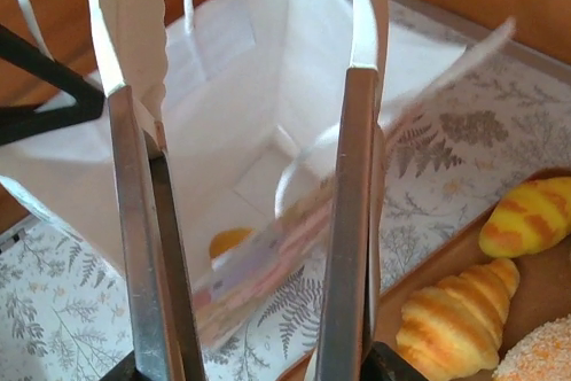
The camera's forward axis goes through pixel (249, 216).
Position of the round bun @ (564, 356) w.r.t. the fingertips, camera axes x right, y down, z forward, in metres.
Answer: (0.226, 0.069, 0.223)
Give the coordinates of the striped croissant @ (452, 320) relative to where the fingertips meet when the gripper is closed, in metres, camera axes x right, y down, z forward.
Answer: (0.160, 0.051, 0.259)
